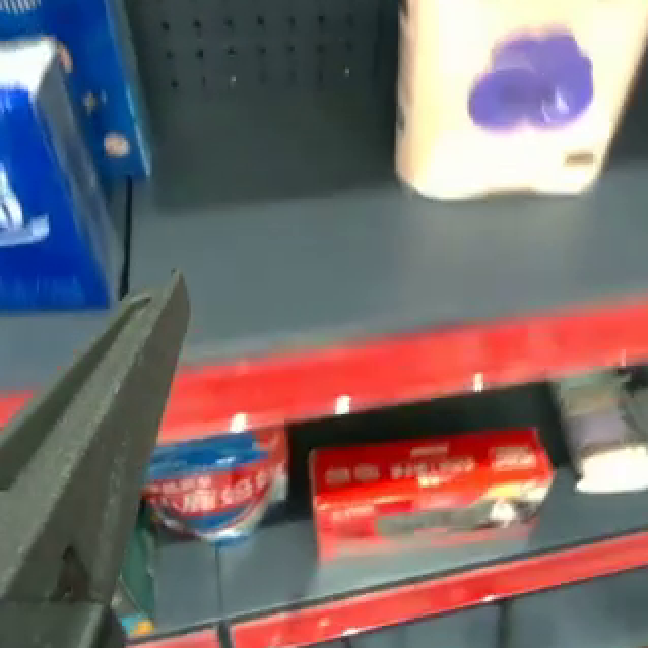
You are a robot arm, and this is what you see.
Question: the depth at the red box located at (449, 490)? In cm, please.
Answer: approximately 64.4 cm

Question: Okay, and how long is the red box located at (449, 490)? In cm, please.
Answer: approximately 23.6 cm

